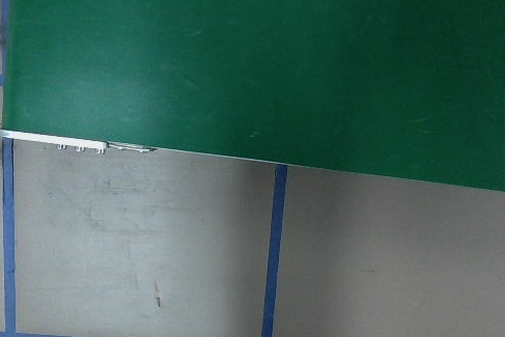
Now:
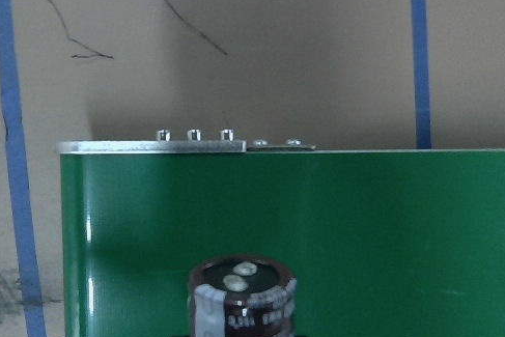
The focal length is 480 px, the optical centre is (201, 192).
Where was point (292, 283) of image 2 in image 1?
moved
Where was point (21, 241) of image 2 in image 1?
[4, 0]
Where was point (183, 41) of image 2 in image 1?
out of view
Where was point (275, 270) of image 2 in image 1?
moved
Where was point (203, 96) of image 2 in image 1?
out of view
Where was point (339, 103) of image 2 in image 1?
out of view
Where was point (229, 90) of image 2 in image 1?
out of view
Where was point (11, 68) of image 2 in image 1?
out of view
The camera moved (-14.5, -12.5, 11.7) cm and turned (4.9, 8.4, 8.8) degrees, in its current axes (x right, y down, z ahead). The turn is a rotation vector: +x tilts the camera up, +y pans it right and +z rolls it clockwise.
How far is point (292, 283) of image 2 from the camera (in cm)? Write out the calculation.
Same point in image 1: it moved, so can't triangulate
Depth by eye ~ 13.5 cm
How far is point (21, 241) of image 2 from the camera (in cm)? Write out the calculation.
Same point in image 1: (4, 0)
Lens distortion: small
Corrected for the turn = (4, 0) rotated by (-4.9, -8.4, -8.8) degrees = (-103, 72)
Parallax in y = 72 - 241 = -169 px
Pixels from centre = 72 - 192 = -120 px
Depth = (focal length * move down - pixels from centre * move ahead) / parallax = (480 * (-12.5) - (-120) * 11.7) / (-169) = (-6000 - (-1404)) / (-169) = -4596 / (-169) = 27.2 cm
